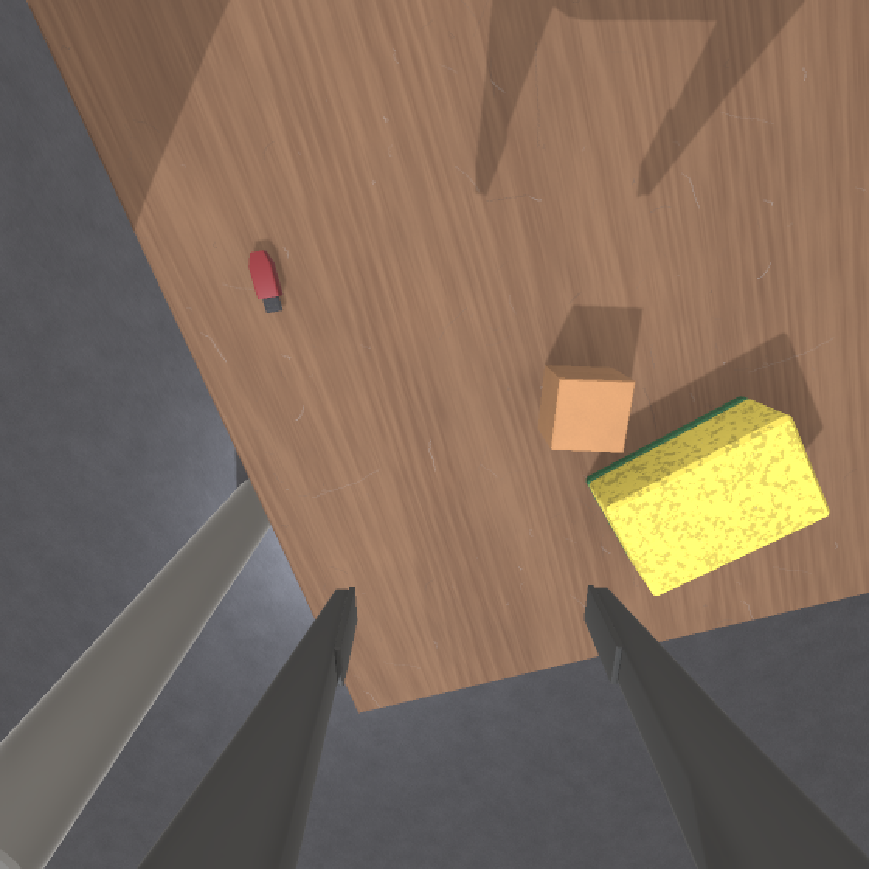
lateral gap from the fingertips to the sponge at pixel (709, 492) = right by 0.120 metres
fingertips → the plug = 0.179 metres
Wrist-cam up/down from the tool axis toward the cube at pixel (585, 408) = up
